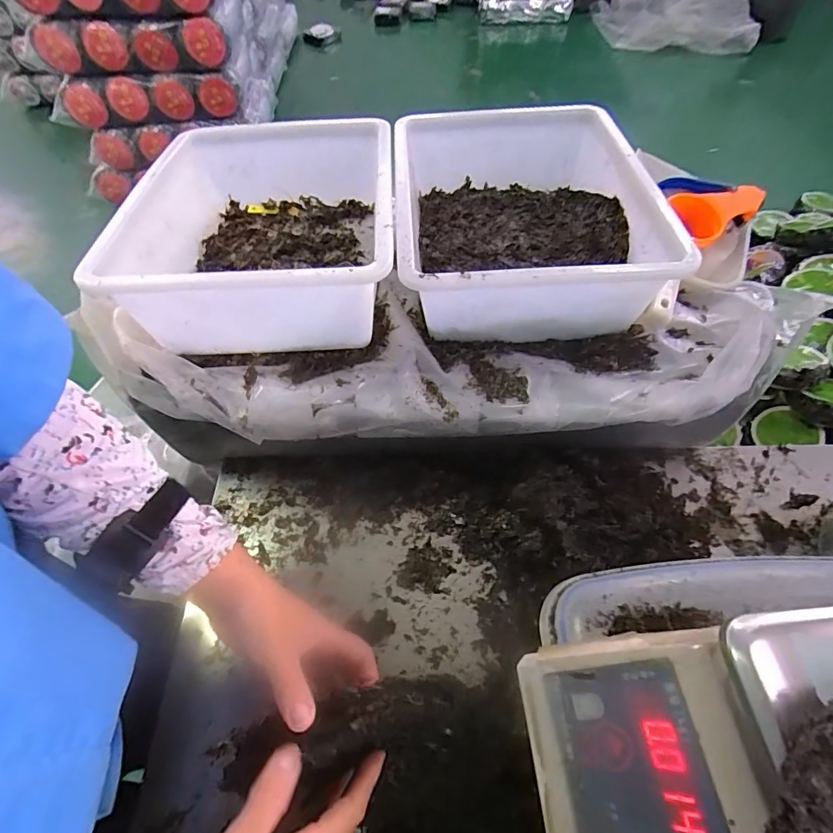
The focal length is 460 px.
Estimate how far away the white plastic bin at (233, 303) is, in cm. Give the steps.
Opposite edges: (81, 260), (394, 258)
True size ~ 36.8 cm
Size in the image = sqrt((394 - 81)**2 + (260 - 258)**2) = 313 px
Depth = focal length * true size / size in the image = 460 * 36.8 / 313 = 54.1 cm
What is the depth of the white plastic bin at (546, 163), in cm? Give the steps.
Opposite edges: (396, 253), (701, 255)
True size ~ 36.7 cm
Size in the image = sqrt((701 - 396)**2 + (255 - 253)**2) = 305 px
Depth = focal length * true size / size in the image = 460 * 36.7 / 305 = 55.4 cm
